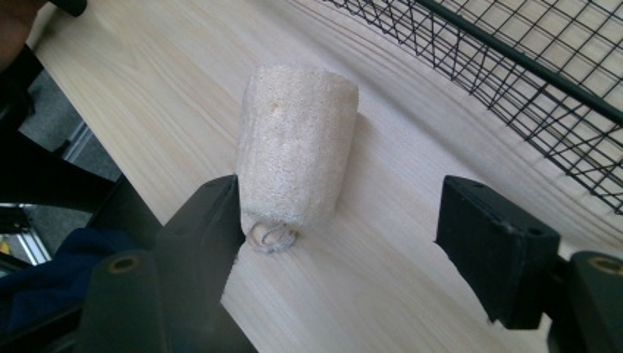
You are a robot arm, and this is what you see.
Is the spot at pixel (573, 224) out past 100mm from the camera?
yes
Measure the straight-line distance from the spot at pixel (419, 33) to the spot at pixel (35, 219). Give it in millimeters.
about 1524mm
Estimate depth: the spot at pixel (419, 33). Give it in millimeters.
about 201mm
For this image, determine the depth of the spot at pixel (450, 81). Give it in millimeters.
about 191mm
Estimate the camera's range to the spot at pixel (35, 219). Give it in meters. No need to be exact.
about 1.21m
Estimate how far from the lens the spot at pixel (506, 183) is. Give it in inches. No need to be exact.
about 7in
